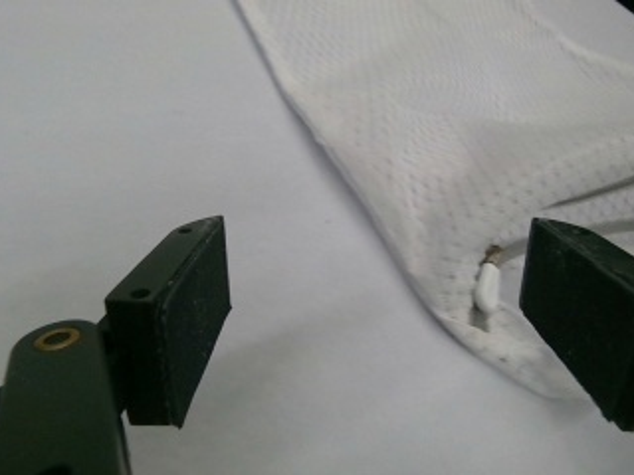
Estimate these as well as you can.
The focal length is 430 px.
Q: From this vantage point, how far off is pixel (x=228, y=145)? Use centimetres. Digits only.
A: 19.3
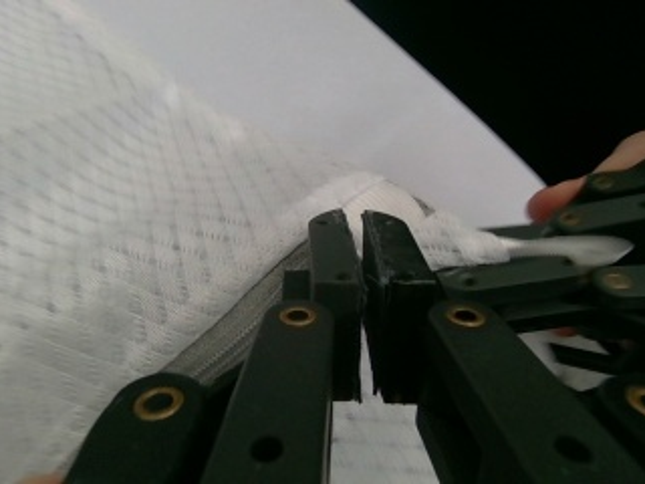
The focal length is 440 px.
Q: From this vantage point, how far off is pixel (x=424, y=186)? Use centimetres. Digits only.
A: 26.5
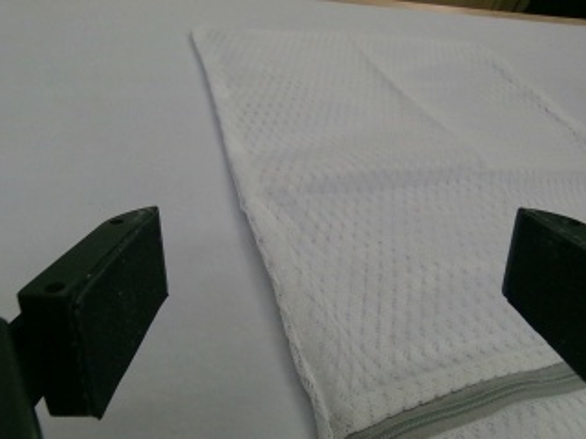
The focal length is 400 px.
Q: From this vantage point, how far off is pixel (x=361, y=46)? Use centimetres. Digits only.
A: 36.6
